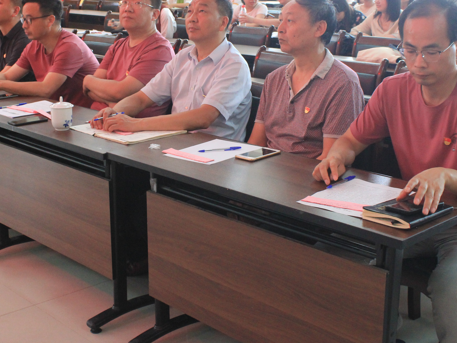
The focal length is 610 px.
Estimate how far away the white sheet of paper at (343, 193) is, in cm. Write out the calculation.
Edge pixels: (297, 201), (402, 189)
Actual size parallel to the image plane ≈ 28.1 cm
Size in the image = √((402 - 297)² + (201 - 189)²) = 106 px
Depth = focal length · actual size / size in the image = 610 · 28.1 / 106 = 161.7 cm
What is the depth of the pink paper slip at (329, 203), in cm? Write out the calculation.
Edge pixels: (304, 198), (362, 208)
Actual size parallel to the image plane ≈ 15.0 cm
Size in the image = √((362 - 304)² + (208 - 198)²) = 59 px
Depth = focal length · actual size / size in the image = 610 · 15.0 / 59 = 155.1 cm
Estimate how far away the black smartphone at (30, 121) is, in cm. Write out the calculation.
Edge pixels: (7, 123), (45, 117)
Actual size parallel to the image plane ≈ 16.3 cm
Size in the image = √((45 - 7)² + (123 - 117)²) = 38 px
Depth = focal length · actual size / size in the image = 610 · 16.3 / 38 = 261.7 cm
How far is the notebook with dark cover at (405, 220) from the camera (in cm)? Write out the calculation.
Edge pixels: (363, 207), (450, 212)
Actual size parallel to the image plane ≈ 20.6 cm
Size in the image = √((450 - 363)² + (212 - 207)²) = 87 px
Depth = focal length · actual size / size in the image = 610 · 20.6 / 87 = 144.4 cm
